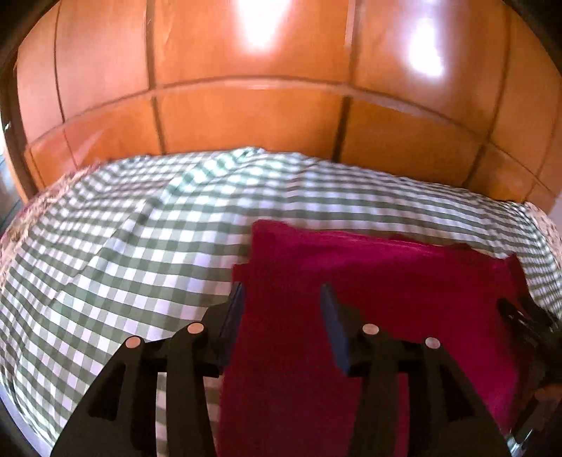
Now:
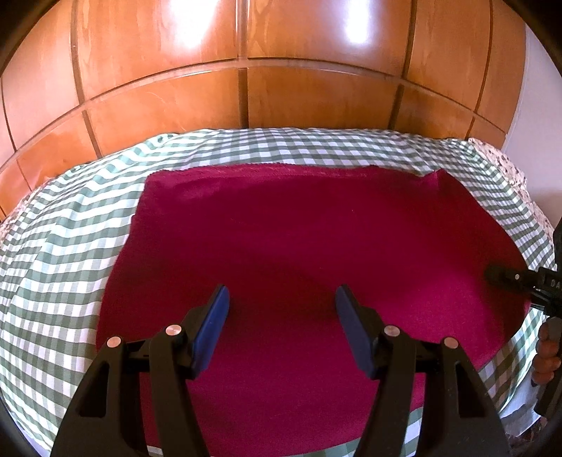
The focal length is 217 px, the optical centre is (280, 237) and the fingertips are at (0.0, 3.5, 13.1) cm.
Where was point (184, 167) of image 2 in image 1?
[286, 207]
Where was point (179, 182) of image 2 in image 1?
[301, 243]
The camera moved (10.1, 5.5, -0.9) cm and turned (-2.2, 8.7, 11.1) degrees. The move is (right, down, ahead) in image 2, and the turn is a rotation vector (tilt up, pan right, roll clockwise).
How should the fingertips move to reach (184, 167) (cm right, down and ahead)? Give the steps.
In image 1: (286, 207)
Lens distortion: too large to triangulate
Depth by eye: about 29.1 cm
Right of the camera: about -14.3 cm
Down from the camera: about -10.5 cm
From the fingertips = (right, down, depth) - fingertips = (-14.3, -10.5, 29.1) - (0.0, 3.5, 13.1) = (-14.3, -14.0, 16.0) cm
Is that point where the fingertips would close? no
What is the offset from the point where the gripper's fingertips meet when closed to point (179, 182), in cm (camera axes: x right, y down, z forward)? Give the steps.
In image 1: (301, 243)
Lens distortion: too large to triangulate
Depth by eye: about 21.4 cm
Right of the camera: about -11.0 cm
Down from the camera: about -5.9 cm
From the fingertips = (right, down, depth) - fingertips = (-11.0, -5.9, 21.4) - (0.0, 3.5, 13.1) = (-11.0, -9.4, 8.3) cm
Is that point where the fingertips would close? no
